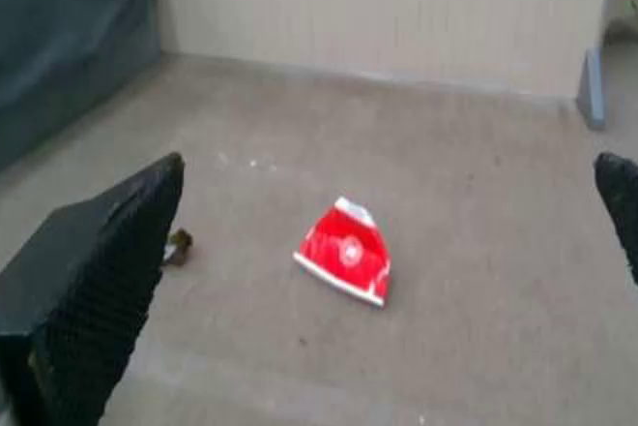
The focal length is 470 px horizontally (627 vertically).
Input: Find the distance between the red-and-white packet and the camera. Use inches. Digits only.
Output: 29.6
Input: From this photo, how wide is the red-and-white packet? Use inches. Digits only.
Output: 5.5
